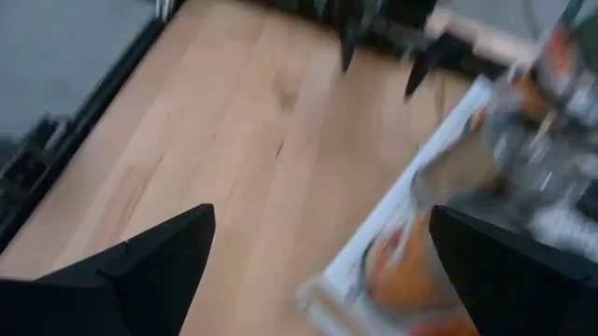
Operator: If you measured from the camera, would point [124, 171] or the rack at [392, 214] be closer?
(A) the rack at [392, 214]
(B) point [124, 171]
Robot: A
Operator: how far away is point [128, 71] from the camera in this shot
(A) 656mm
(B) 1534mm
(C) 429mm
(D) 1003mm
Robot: C
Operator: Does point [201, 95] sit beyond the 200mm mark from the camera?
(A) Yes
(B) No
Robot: A
